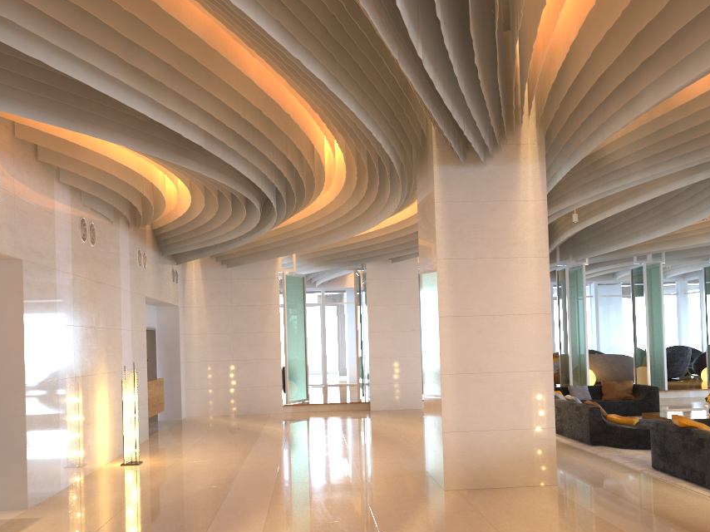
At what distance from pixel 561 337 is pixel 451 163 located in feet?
38.9

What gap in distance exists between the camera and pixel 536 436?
25.9 feet

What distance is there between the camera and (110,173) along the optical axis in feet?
30.8

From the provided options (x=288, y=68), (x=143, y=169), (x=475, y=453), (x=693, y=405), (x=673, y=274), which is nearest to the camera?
(x=288, y=68)

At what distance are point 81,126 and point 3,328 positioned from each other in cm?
254

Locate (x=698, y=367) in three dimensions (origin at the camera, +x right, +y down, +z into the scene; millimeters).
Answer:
(10481, 3099, 22154)

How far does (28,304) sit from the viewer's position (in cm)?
786

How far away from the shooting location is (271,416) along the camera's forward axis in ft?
54.6

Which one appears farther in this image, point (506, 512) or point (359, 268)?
point (359, 268)

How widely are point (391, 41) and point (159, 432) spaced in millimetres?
11133

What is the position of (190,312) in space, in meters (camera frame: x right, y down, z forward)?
(-3.90, 1.10, 17.55)

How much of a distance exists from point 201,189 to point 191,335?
7515 mm

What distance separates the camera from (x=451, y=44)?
17.5 ft

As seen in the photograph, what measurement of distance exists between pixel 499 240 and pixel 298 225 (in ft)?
21.4

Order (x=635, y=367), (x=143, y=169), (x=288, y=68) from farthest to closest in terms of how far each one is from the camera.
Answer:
1. (x=635, y=367)
2. (x=143, y=169)
3. (x=288, y=68)

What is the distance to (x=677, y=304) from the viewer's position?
2593 centimetres

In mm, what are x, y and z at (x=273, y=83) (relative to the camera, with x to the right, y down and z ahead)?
(-763, -1694, 7057)

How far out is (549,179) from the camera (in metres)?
9.56

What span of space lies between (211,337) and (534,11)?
13.1m

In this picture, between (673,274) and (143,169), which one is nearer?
(143,169)

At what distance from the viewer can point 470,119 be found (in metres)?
7.21

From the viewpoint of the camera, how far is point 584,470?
8695mm
